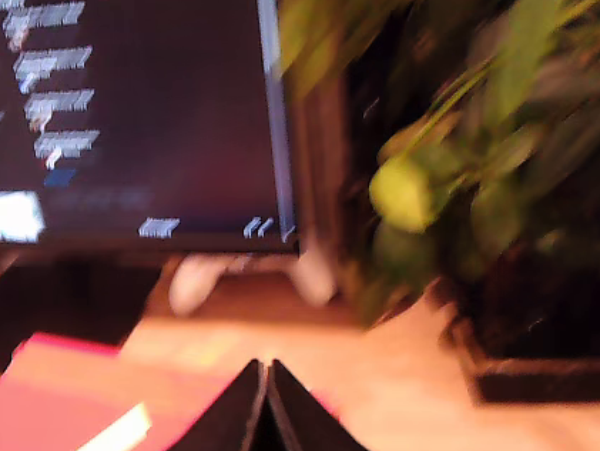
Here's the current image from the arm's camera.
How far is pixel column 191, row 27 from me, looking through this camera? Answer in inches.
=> 16.5 inches
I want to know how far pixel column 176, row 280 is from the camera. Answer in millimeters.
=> 615 millimeters
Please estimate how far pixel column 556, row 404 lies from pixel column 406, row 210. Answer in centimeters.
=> 18.4 centimeters
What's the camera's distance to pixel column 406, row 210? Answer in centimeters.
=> 42.8 centimeters
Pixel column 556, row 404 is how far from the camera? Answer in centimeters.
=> 47.6 centimeters
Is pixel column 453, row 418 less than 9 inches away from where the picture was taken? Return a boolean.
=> False
